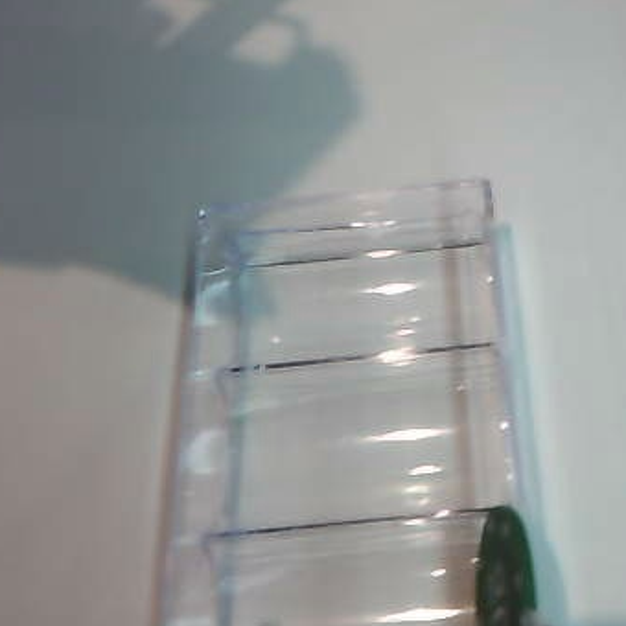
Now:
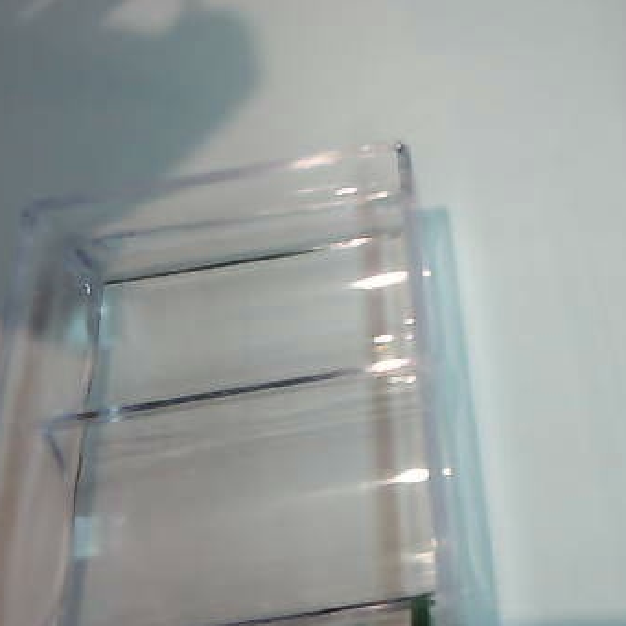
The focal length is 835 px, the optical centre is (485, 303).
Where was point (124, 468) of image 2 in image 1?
[267, 408]
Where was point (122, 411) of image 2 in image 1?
[267, 367]
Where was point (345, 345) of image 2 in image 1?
[434, 327]
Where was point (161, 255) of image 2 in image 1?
[288, 247]
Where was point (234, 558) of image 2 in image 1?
[353, 477]
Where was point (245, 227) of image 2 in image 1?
[354, 228]
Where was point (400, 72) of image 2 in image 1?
[475, 108]
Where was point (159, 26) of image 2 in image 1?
[277, 58]
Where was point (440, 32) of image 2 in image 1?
[508, 76]
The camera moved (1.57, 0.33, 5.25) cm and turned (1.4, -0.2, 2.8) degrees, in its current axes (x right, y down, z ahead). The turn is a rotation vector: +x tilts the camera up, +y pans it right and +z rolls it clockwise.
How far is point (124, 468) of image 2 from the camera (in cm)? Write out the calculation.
In image 1: (267, 408)
Lens distortion: small
Without the rotation = (267, 408) rotated by (-1.4, 0.2, -2.8) degrees = (275, 439)
Shift in x = 275 - 124 = 151 px
Pixels from centre = 275 - 485 = -210 px
Depth = (focal length · move right - pixels from centre · move ahead) / shift = (835 · 1.57 - (-210) · 5.25) / 151 = (1310.95 - (-1102.5)) / 151 = 2413.45 / 151 = 16.0 cm
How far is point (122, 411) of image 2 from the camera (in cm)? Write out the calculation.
In image 1: (267, 367)
Lens distortion: small
Without the rotation = (267, 367) rotated by (-1.4, 0.2, -2.8) degrees = (273, 398)
Shift in x = 273 - 122 = 151 px
Pixels from centre = 273 - 485 = -212 px
Depth = (focal length · move right - pixels from centre · move ahead) / shift = (835 · 1.57 - (-212) · 5.25) / 151 = (1310.95 - (-1113)) / 151 = 2423.95 / 151 = 16.1 cm
